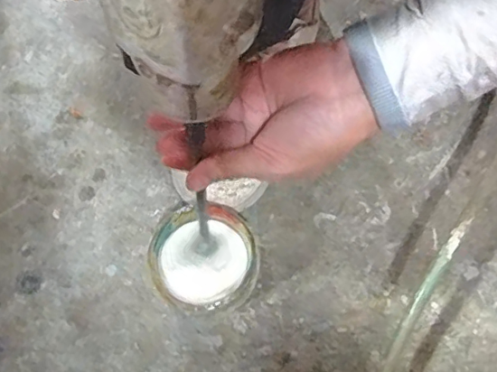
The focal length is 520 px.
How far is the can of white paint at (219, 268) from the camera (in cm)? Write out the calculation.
Edges: (147, 257), (259, 257)
Real span ≈ 8.8 cm
Span in pixels = 259 - 147 = 112 px
Depth = focal length × real span / span in pixels = 520 × 8.8 / 112 = 40.9 cm
